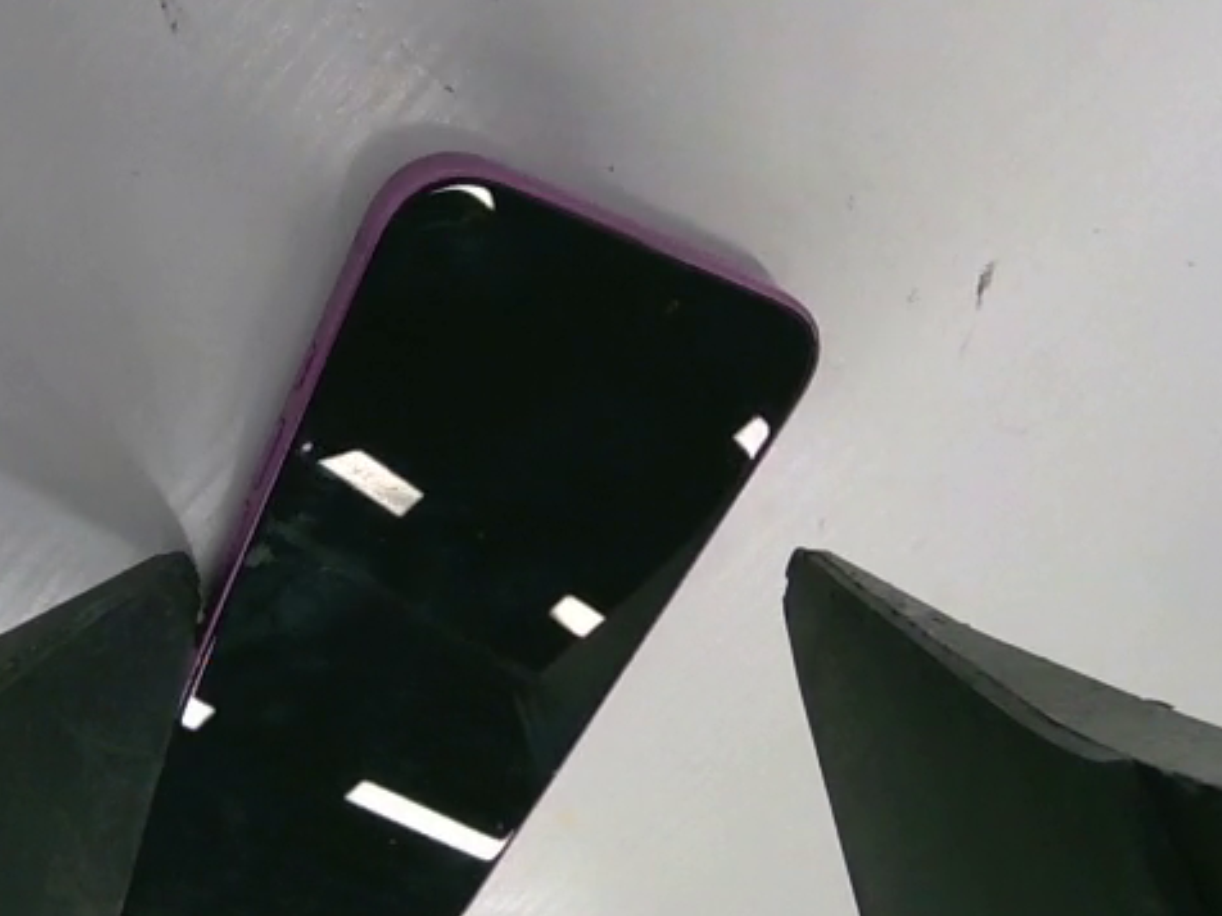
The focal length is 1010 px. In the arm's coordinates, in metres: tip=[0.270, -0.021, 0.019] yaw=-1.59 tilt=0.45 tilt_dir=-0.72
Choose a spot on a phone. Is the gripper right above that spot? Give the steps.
Phone: at (491, 568)
Where the gripper would land: (479, 560)
Gap right in the picture ≈ 0.002 m
Gap up in the picture ≈ -0.002 m
Picture right, in the arm's axes = (cos(yaw), sin(yaw)) = (cos(-1.59), sin(-1.59)) = (-0.019, -1.000)
Picture up, in the arm's axes = (-sin(yaw), cos(yaw)) = (1.000, -0.019)
Move = gap right × picture right + gap up × picture up = 0.002 × (-0.019, -1.000) + (-0.002) × (1.000, -0.019) = (-0.002, -0.002) m
Goal = tip + move = (0.270, -0.021) + (-0.002, -0.002) = (0.268, -0.023) m
Length of the move = √((-0.002)² + (-0.002)²) = 0.003 m
Lined up (within 0.02 m)? 0.003 < 0.02, so yes
